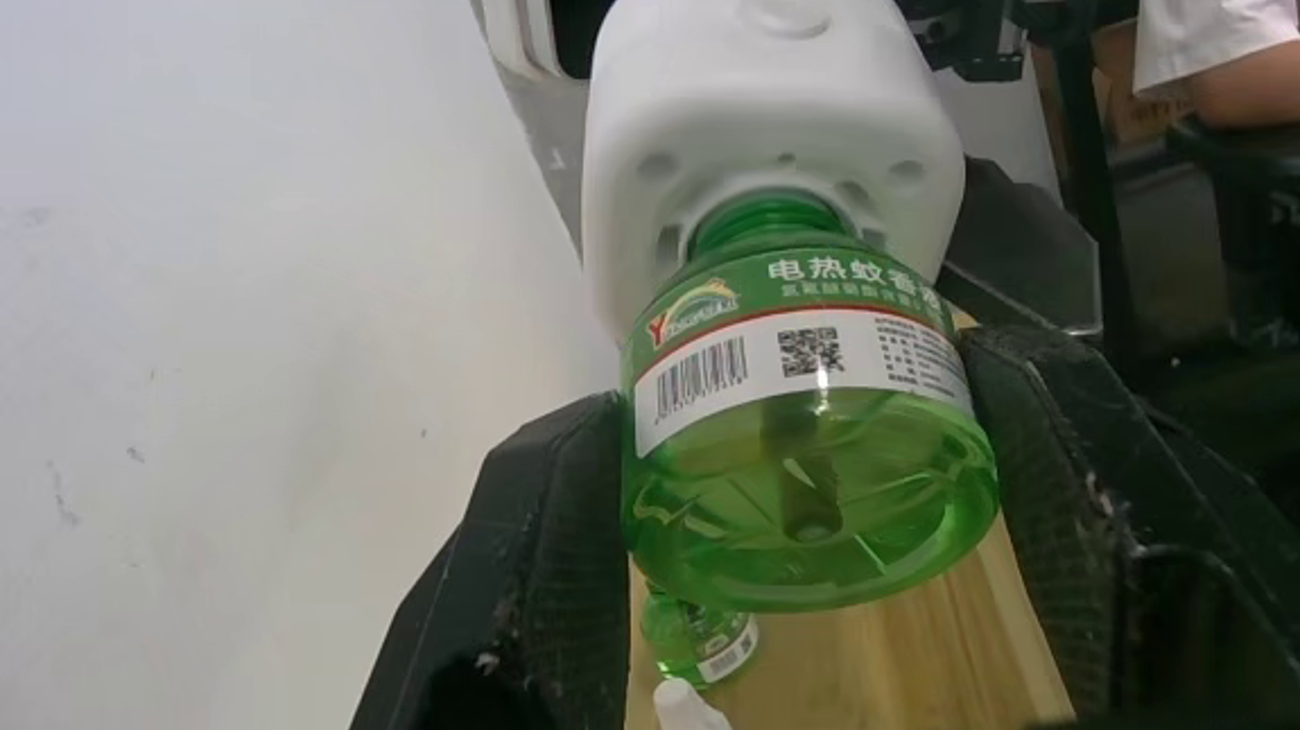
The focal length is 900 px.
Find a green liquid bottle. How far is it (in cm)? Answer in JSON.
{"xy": [817, 416], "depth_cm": 8.9}
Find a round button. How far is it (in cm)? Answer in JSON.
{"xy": [776, 12], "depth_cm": 12.1}
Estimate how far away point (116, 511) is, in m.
0.284
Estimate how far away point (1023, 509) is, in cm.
8.5
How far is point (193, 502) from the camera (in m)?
0.315
